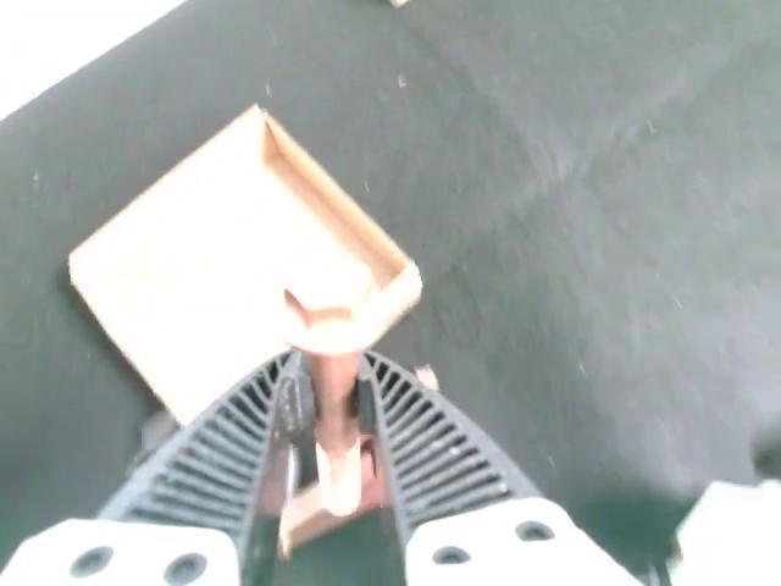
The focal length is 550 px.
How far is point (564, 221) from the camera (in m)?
0.380
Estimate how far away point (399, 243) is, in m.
0.384
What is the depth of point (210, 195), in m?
0.415
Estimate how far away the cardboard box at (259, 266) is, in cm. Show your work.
Real span: about 18.3 cm
Endpoints: (135, 367), (347, 196)
Span in the image = sqrt((347 - 135)^2 + (367 - 196)^2) = 272 px
Depth = focal length * real span / span in the image = 550 * 18.3 / 272 = 37.0 cm
